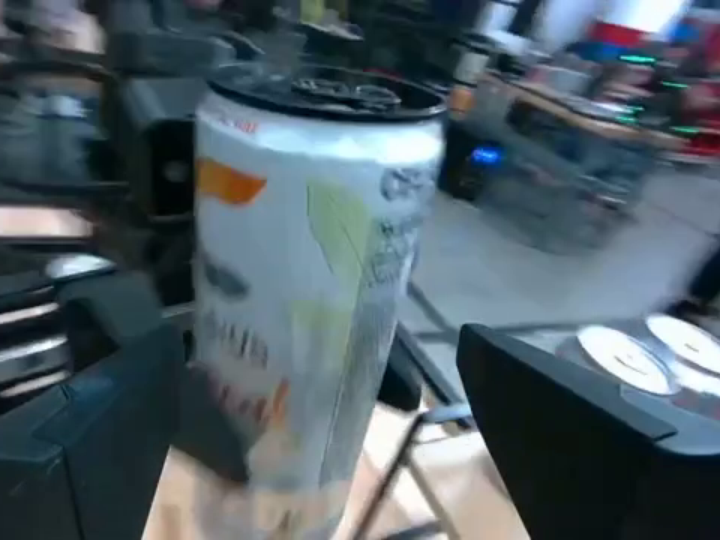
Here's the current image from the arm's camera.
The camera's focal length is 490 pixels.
The white canned beverage is located 4.5 cm from the end effector's fingertips.
